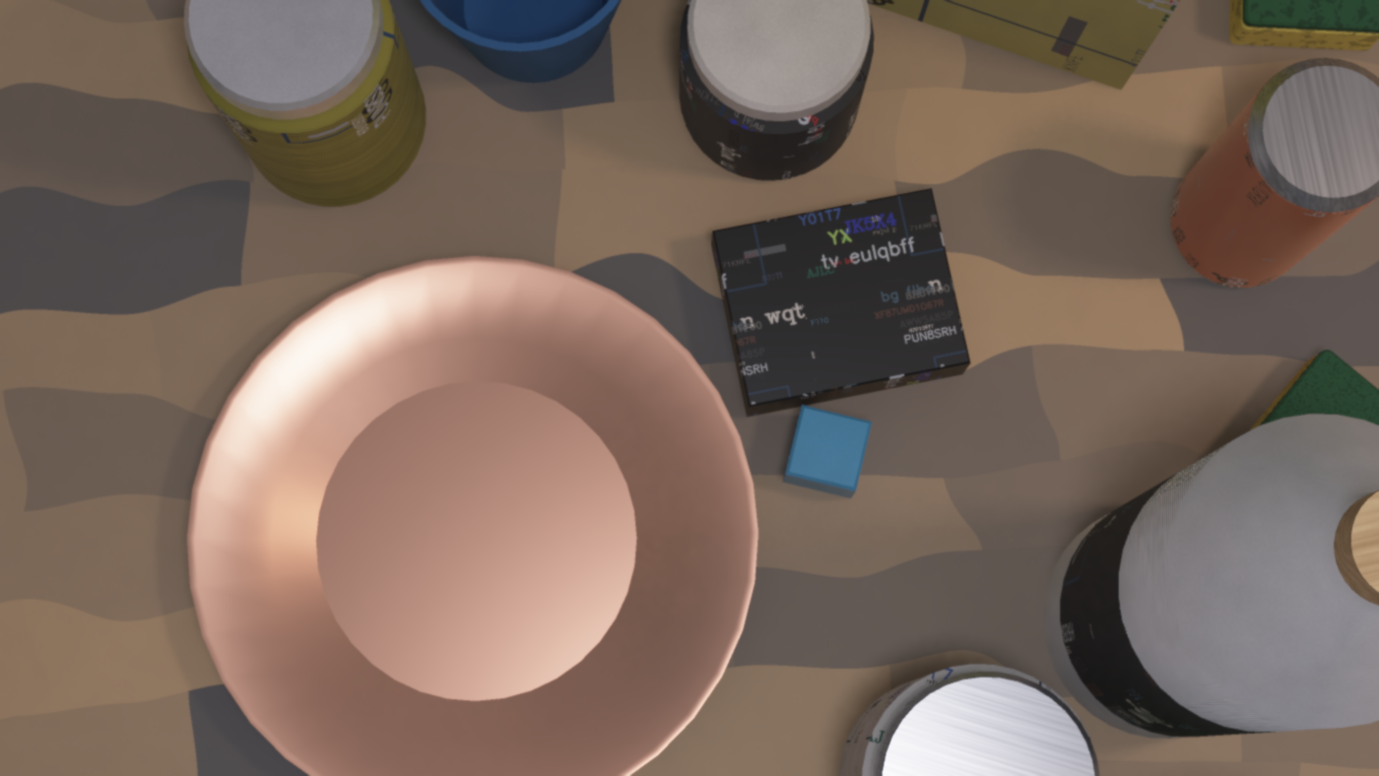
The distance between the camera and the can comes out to 31.1 inches.
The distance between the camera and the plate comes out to 35.4 inches.
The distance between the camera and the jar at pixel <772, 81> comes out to 32.9 inches.
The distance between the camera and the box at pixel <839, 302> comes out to 35.1 inches.
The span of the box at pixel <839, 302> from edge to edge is 3.4 inches.
